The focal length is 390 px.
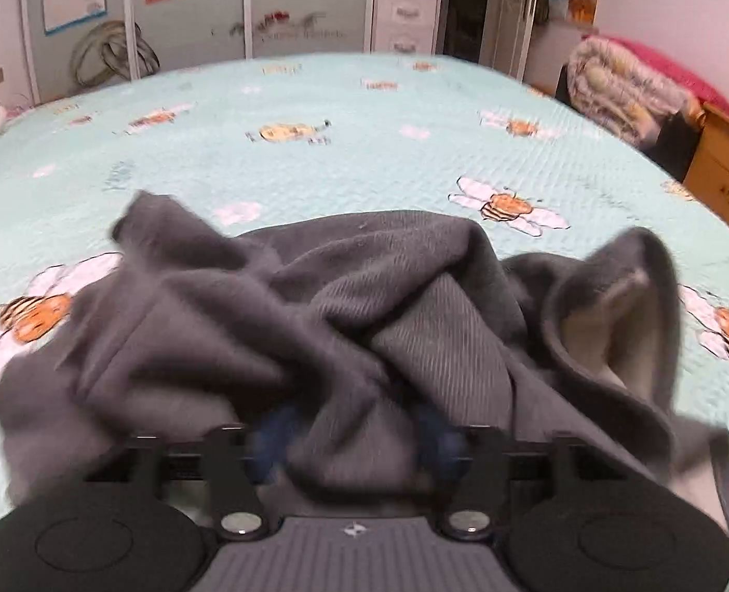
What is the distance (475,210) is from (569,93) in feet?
4.711

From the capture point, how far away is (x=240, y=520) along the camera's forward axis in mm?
58

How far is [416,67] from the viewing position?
1.047 m

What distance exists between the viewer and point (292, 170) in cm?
47.0

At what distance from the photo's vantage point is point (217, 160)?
1.611 ft

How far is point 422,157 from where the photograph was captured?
52.2 cm

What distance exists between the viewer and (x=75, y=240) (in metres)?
0.351

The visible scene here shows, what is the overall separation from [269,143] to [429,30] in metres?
2.029

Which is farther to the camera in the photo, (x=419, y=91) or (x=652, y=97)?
(x=652, y=97)

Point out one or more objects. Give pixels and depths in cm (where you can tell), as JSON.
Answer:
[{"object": "dark grey garment", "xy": [309, 307]}, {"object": "mint bee-print bedspread", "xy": [361, 135], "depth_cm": 56.9}]

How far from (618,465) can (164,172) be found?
1.846 feet

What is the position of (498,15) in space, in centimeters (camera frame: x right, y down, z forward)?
(102.7, -215.7, 224.5)

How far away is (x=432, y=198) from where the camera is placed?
1.424 feet

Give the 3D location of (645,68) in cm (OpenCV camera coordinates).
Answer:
(107.0, -88.7, 98.5)

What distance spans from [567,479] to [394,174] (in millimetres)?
450

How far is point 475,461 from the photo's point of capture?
3.18 inches

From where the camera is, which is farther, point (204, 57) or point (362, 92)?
point (204, 57)
